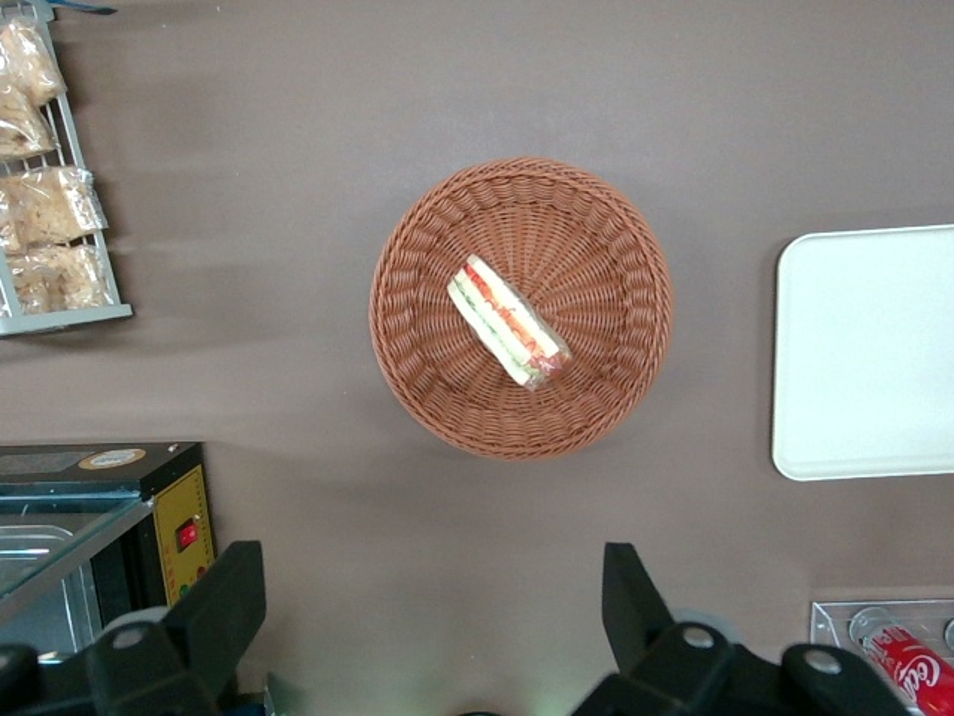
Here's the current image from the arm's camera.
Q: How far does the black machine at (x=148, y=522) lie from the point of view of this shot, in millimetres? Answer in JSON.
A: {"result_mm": 550}
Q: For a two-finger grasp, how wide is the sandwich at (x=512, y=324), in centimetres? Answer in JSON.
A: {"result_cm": 5.3}
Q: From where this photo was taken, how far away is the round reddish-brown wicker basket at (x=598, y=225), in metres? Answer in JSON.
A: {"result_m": 0.571}
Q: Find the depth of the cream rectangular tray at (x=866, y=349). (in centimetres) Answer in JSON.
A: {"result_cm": 60.8}
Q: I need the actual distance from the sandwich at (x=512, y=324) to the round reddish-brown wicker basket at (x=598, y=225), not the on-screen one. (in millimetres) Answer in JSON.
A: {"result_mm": 143}
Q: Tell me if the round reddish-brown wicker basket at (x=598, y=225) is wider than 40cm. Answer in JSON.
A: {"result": false}
